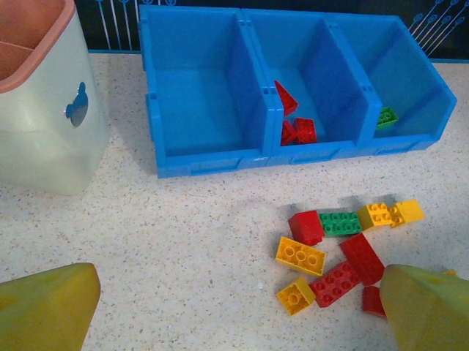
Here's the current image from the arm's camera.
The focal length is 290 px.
Question: Between saying the green brick at (338, 224) is on the photo's right and saying it is on the photo's left, which is the mistake, the first or the second?
Answer: the second

Question: Hit the green brick at (338, 224) sideways toward the farthest side edge of the frame. Which way is that, right or left?
Answer: left

Question: To make more packing room between the gripper and the red lego at (357, 248), which direction should the red lego at (357, 248) be pushed, as seen from the camera, right or left?
Answer: right

